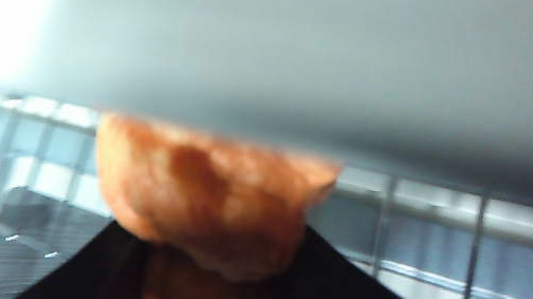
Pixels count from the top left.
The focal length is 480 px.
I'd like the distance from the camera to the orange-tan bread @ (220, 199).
3.1 in.
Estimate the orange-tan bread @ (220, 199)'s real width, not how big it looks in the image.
0.8 in.
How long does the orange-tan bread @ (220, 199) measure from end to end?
1.4 in.
